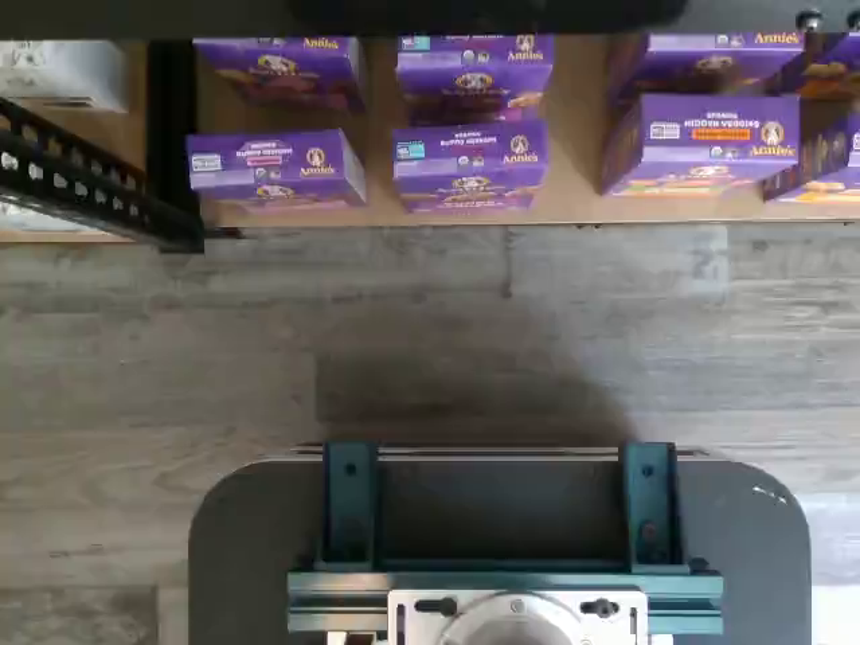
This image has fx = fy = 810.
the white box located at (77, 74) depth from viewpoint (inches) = 31.1
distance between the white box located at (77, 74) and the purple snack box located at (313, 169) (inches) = 10.6
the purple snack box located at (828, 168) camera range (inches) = 29.8
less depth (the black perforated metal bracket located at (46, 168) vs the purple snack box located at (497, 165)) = black perforated metal bracket
